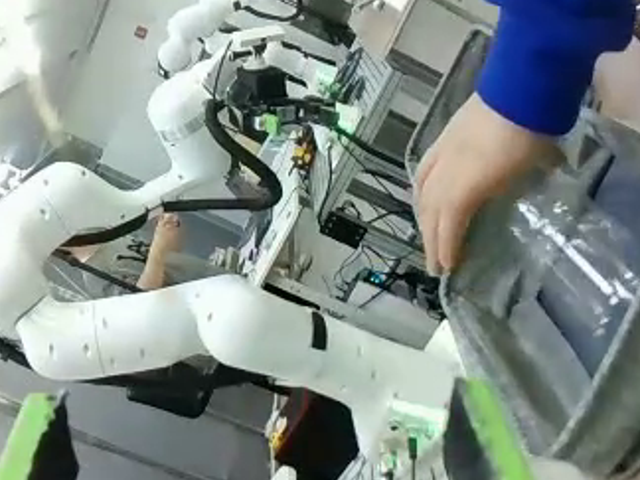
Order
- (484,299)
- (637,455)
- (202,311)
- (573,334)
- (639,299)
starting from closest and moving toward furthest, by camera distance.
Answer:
(639,299) < (637,455) < (573,334) < (484,299) < (202,311)

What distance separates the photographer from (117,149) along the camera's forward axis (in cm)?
542.1

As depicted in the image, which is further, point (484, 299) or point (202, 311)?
point (202, 311)

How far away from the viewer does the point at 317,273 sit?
105.24 inches

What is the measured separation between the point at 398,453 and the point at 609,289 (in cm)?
53.6

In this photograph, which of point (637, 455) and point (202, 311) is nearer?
point (637, 455)

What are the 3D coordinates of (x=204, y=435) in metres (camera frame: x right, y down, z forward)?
(-0.664, 1.161, 4.059)

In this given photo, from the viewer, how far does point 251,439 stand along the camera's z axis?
13.937 ft

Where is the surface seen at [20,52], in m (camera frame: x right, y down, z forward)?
(-1.832, -1.149, 3.997)

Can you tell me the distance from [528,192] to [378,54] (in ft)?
5.538

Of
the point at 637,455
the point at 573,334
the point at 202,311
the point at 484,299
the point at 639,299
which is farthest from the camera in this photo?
the point at 202,311

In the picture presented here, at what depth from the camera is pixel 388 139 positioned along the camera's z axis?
8.038 feet

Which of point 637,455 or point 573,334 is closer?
point 637,455

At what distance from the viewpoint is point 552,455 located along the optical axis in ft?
1.419

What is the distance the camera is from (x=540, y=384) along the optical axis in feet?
1.852

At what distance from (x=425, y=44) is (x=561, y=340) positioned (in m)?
2.435

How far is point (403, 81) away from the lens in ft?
7.754

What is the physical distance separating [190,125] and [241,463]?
10.878 ft

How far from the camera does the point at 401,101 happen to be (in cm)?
244.3

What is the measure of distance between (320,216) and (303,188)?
287 millimetres

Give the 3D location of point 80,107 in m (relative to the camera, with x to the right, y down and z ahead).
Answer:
(-1.879, -1.034, 5.297)

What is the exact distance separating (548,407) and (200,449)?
3694mm

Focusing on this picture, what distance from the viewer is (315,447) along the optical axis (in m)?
2.273
